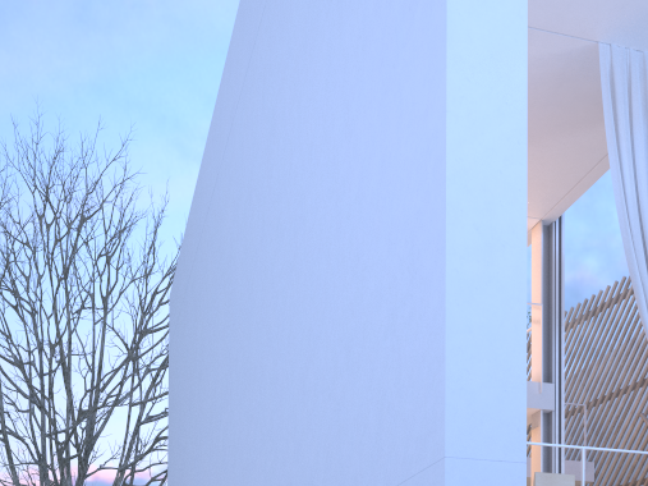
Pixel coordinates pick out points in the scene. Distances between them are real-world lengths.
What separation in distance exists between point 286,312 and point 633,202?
1.74 meters

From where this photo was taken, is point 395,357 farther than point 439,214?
Yes

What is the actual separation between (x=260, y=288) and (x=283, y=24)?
1.02 meters

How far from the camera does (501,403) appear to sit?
7.63 feet

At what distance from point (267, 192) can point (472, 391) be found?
2730 millimetres

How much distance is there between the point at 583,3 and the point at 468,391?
10.1ft

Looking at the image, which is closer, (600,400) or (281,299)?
(281,299)

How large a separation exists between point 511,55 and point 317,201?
134cm

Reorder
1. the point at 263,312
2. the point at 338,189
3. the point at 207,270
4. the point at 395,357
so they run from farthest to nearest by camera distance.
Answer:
the point at 207,270 → the point at 263,312 → the point at 338,189 → the point at 395,357

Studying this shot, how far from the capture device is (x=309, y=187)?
158 inches

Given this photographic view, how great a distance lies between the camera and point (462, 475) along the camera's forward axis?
2245 millimetres

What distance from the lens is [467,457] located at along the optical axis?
7.42 feet

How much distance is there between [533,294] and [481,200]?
4488mm

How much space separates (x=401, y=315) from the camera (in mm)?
2703

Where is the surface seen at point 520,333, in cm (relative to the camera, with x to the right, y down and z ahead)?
(43, 18, 240)

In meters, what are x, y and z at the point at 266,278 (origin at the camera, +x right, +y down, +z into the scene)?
(-0.25, 0.15, 4.82)

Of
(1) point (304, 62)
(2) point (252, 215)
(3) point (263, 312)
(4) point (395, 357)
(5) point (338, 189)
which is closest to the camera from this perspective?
(4) point (395, 357)

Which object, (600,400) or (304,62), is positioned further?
(600,400)

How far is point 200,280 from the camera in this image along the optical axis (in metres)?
7.60

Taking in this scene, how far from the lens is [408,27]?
293cm

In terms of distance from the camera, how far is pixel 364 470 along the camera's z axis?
2.89 metres

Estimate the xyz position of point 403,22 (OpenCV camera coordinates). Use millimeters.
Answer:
(205, -507, 2985)

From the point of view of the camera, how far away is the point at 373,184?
10.2 ft
